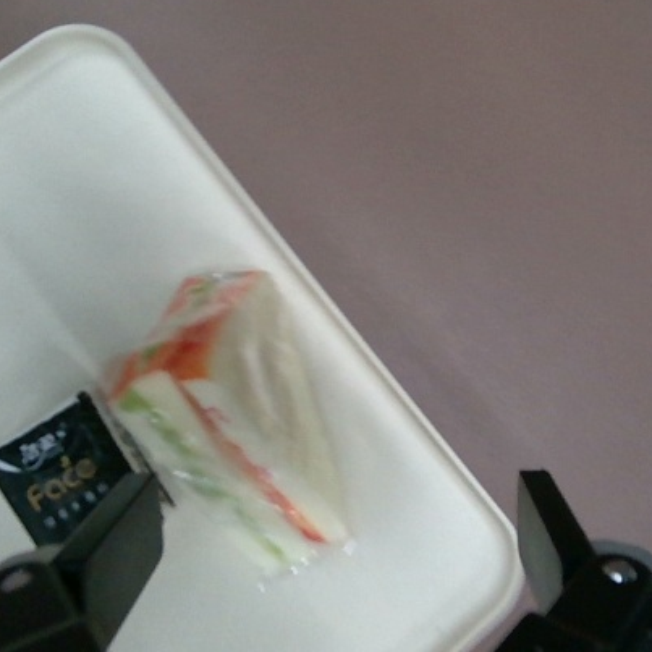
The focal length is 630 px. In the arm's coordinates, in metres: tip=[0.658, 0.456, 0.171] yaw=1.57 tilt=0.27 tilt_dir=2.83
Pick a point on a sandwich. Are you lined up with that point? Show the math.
Sandwich: at (240, 410)
Going straight down, the gripper lands at: (341, 409)
Offset right in the image ≈ -0.041 m
Offset up in the image ≈ 0.008 m
Image right, in the arm's axes = (cos(yaw), sin(yaw)) = (cos(1.57), sin(1.57)) = (0.001, 1.000)
Image up, in the arm's axes = (-sin(yaw), cos(yaw)) = (-1.000, 0.001)
Move = offset right × image right + offset up × image up = -0.041 × (0.001, 1.000) + 0.008 × (-1.000, 0.001) = (-0.008, -0.041) m
New position = tip + move = (0.658, 0.456) + (-0.008, -0.041) = (0.650, 0.415) m
Length of the move = √((-0.008)² + (-0.041)²) = 0.042 m
Lined up (within 0.02 m)? 0.042 ≥ 0.02, so no
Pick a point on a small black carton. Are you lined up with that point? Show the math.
Small black carton: at (60, 465)
Going straight down, the gripper lands at: (341, 409)
Offset right in the image ≈ -0.127 m
Offset up in the image ≈ -0.018 m
Image right, in the arm's axes = (cos(yaw), sin(yaw)) = (cos(1.57), sin(1.57)) = (0.001, 1.000)
Image up, in the arm's axes = (-sin(yaw), cos(yaw)) = (-1.000, 0.001)
Move = offset right × image right + offset up × image up = -0.127 × (0.001, 1.000) + (-0.018) × (-1.000, 0.001) = (0.018, -0.127) m
New position = tip + move = (0.658, 0.456) + (0.018, -0.127) = (0.676, 0.329) m
Length of the move = √(0.018² + (-0.127)²) = 0.128 m
Lined up (within 0.02 m)? 0.128 ≥ 0.02, so no
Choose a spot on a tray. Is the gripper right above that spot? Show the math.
Tray: at (5, 230)
Going straight down, the gripper lands at: (341, 409)
Offset right in the image ≈ -0.169 m
Offset up in the image ≈ 0.094 m
Image right, in the arm's axes = (cos(yaw), sin(yaw)) = (cos(1.57), sin(1.57)) = (0.001, 1.000)
Image up, in the arm's axes = (-sin(yaw), cos(yaw)) = (-1.000, 0.001)
Move = offset right × image right + offset up × image up = -0.169 × (0.001, 1.000) + 0.094 × (-1.000, 0.001) = (-0.094, -0.169) m
New position = tip + move = (0.658, 0.456) + (-0.094, -0.169) = (0.564, 0.287) m
Length of the move = √((-0.094)² + (-0.169)²) = 0.193 m
Lined up (within 0.02 m)? 0.193 ≥ 0.02, so no
